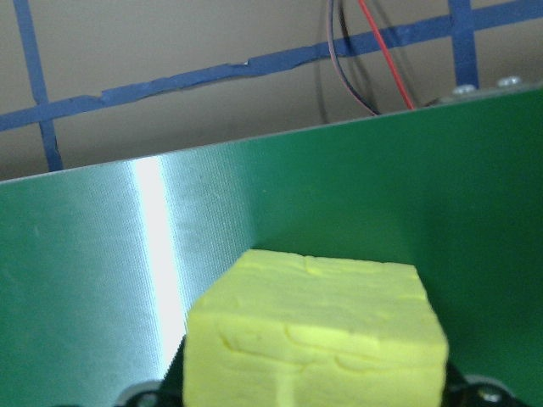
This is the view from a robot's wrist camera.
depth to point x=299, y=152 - 142mm
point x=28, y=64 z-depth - 236mm
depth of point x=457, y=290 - 141mm
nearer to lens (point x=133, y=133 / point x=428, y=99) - point x=428, y=99
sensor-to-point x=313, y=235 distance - 147mm
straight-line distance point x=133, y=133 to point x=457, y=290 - 187mm
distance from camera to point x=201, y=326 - 103mm
